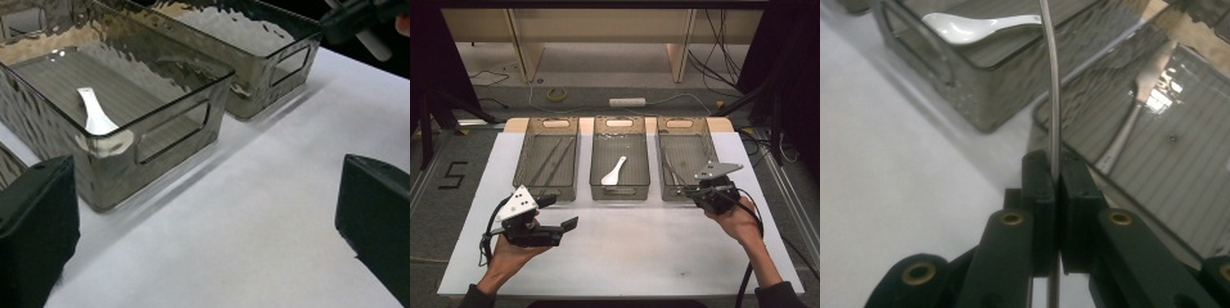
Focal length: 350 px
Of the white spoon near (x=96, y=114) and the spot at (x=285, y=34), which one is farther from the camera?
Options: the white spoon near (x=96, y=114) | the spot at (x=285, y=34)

the spot at (x=285, y=34)

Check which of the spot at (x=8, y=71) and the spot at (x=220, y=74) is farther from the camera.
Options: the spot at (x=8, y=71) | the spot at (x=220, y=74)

the spot at (x=220, y=74)

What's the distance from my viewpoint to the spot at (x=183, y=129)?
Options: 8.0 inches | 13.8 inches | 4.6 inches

13.8 inches

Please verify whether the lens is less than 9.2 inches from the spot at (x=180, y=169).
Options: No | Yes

No

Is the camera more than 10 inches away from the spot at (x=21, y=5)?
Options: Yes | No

Yes

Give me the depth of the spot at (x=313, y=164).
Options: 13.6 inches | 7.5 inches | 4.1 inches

13.6 inches

